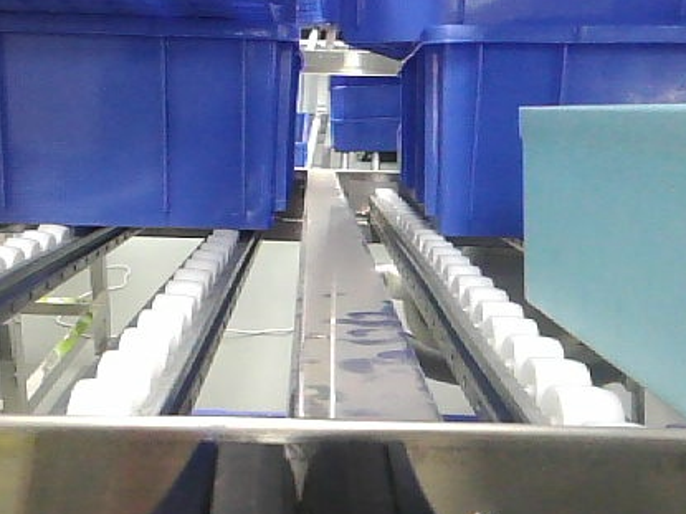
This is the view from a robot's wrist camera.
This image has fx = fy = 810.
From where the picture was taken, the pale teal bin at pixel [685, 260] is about 12 inches away.
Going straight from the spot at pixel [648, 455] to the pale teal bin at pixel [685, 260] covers 4 inches.
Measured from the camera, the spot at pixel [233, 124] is 27 inches away.
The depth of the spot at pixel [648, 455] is 8 inches.
